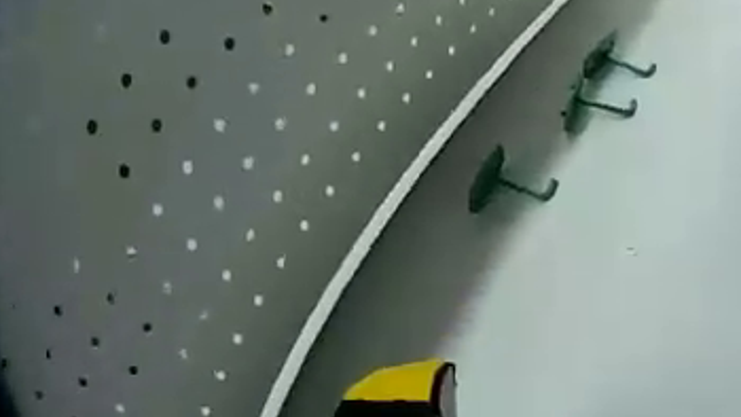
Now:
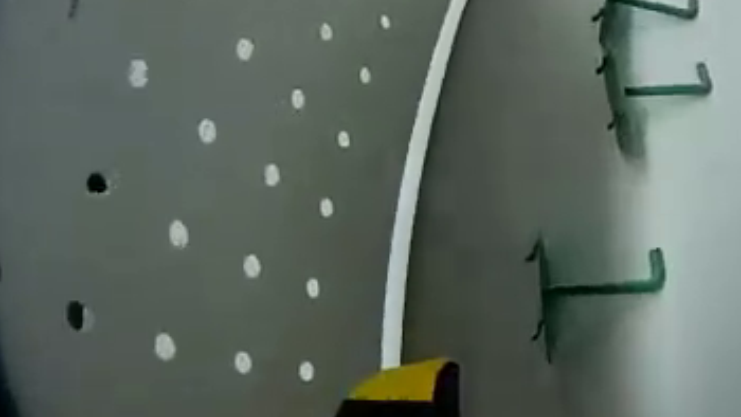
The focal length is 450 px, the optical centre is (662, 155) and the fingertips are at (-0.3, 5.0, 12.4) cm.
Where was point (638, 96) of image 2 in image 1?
[587, 105]
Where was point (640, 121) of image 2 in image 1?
[585, 119]
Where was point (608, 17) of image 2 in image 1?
[597, 65]
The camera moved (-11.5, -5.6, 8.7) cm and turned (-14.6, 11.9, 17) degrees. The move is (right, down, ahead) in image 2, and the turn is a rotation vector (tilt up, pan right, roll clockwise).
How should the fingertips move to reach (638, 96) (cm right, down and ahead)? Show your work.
In image 1: (587, 105)
Lens distortion: small
Without the rotation = (587, 105) rotated by (14.6, -11.9, -17) degrees = (448, 20)
Disparity in x = 448 - 638 = -190 px
Pixels from centre = 448 - 662 = -214 px
Depth = (focal length × move right - pixels from centre × move ahead) / disparity = (450 × (-11.5) - (-214) × 8.7) / (-190) = (-5175 - (-1861.8)) / (-190) = -3313.2 / (-190) = 17.4 cm
Right of the camera = (x - centre x) × depth / focal length = (638 - 662) × 17.4 / 450 = -0.9 cm
Down from the camera = (y - centre y) × depth / focal length = (96 - 155) × 17.4 / 450 = -2.3 cm
From the fingertips = (right, down, depth) - fingertips = (-0.9, -2.3, 17.4) - (-0.3, 5.0, 12.4) = (-0.6, -7.3, 5.0) cm
Is that point where the fingertips would close? no
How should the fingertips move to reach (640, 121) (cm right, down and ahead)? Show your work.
In image 1: (585, 119)
Lens distortion: small
Without the rotation = (585, 119) rotated by (14.6, -11.9, -17) degrees = (452, 36)
Disparity in x = 452 - 640 = -188 px
Pixels from centre = 452 - 662 = -210 px
Depth = (focal length × move right - pixels from centre × move ahead) / disparity = (450 × (-11.5) - (-210) × 8.7) / (-188) = (-5175 - (-1827)) / (-188) = -3348 / (-188) = 17.8 cm
Right of the camera = (x - centre x) × depth / focal length = (640 - 662) × 17.8 / 450 = -0.9 cm
Down from the camera = (y - centre y) × depth / focal length = (121 - 155) × 17.8 / 450 = -1.3 cm
From the fingertips = (right, down, depth) - fingertips = (-0.9, -1.3, 17.8) - (-0.3, 5.0, 12.4) = (-0.6, -6.3, 5.4) cm
Is that point where the fingertips would close? no
